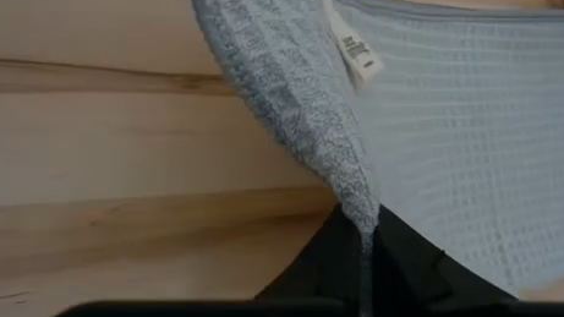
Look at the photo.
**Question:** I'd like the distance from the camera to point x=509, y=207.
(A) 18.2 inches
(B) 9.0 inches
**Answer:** (B)

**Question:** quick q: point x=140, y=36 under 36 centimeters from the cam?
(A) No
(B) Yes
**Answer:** (B)

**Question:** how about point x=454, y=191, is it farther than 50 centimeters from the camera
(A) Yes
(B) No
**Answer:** (B)

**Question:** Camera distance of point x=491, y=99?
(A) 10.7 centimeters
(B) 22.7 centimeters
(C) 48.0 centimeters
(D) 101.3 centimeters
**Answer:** (B)

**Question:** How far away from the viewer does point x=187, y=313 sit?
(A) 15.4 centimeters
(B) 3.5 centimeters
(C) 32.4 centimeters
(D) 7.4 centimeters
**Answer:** (B)

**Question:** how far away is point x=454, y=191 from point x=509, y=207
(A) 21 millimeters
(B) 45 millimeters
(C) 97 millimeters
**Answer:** (B)

